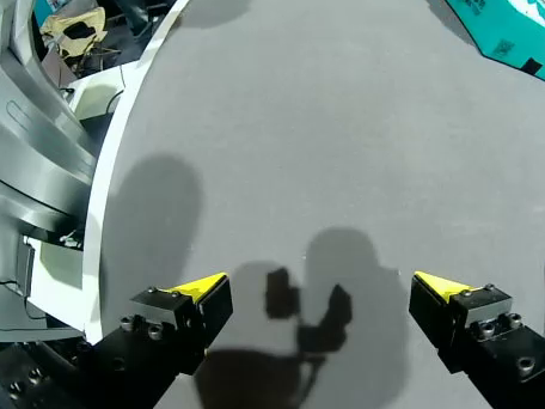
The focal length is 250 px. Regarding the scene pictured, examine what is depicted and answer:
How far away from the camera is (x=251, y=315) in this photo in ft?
0.772

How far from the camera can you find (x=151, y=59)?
362mm

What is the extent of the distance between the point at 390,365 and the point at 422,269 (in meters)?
0.110

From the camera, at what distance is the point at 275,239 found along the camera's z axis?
0.253 meters

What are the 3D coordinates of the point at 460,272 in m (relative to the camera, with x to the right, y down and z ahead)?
(0.205, 0.081, 0.219)

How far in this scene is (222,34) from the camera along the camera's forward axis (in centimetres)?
35.3

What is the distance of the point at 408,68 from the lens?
0.300m

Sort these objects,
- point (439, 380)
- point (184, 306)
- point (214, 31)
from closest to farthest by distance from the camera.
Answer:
point (184, 306) → point (439, 380) → point (214, 31)

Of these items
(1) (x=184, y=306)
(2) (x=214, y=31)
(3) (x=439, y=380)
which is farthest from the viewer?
(2) (x=214, y=31)

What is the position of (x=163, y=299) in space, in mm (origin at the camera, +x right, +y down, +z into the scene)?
(-40, 34, 81)

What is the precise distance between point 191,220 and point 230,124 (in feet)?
0.400

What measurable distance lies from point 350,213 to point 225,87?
231 millimetres

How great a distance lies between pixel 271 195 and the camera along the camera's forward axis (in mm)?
266

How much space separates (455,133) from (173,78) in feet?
1.370

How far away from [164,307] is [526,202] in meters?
0.421

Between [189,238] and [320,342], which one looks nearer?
[320,342]

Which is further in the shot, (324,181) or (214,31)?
(214,31)

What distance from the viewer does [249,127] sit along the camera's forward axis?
0.293 m

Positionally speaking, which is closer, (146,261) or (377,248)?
(377,248)

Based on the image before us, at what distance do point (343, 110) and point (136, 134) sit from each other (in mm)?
282

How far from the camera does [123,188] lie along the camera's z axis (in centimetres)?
29.0

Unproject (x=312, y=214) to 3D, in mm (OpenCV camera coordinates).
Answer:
(41, 10, 256)

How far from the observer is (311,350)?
0.719ft
